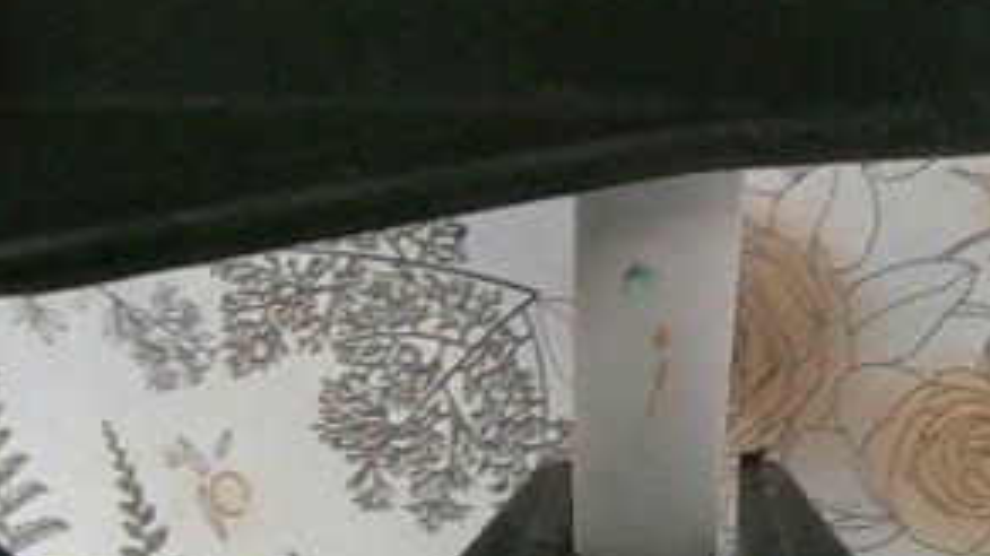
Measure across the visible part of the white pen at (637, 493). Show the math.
Physical size ≈ 1.2 cm
Endpoints: (575, 493), (718, 495)
Size in pixels = √((718 - 575)² + (495 - 493)²) = 143 px
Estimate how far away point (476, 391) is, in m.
0.212
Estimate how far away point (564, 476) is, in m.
0.137
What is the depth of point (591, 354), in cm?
10.7
